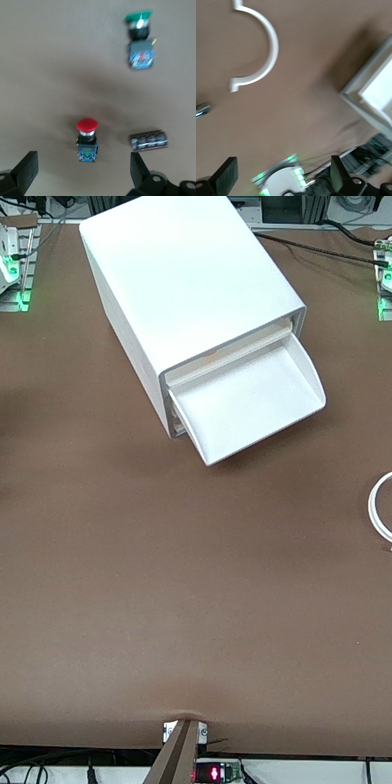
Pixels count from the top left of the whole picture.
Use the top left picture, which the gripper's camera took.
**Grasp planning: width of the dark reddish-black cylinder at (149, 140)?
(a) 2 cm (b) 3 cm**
b

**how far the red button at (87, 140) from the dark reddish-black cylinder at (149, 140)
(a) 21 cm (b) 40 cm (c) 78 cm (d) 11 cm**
d

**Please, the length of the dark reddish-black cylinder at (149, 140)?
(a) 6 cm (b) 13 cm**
a

